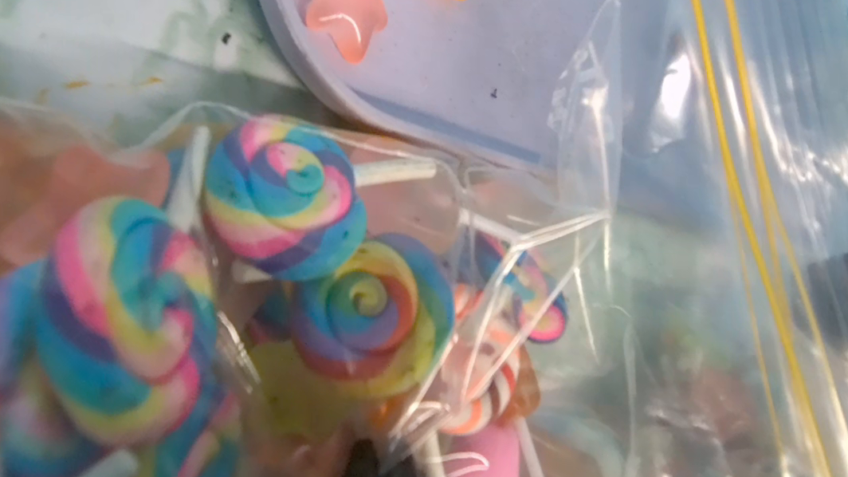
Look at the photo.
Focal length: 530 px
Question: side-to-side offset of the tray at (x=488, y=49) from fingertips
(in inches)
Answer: From here, 1.3 inches right.

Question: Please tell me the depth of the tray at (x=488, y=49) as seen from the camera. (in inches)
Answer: Approximately 6.0 inches.

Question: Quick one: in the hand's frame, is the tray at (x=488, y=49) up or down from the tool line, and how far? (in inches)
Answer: Move 1.9 inches up.

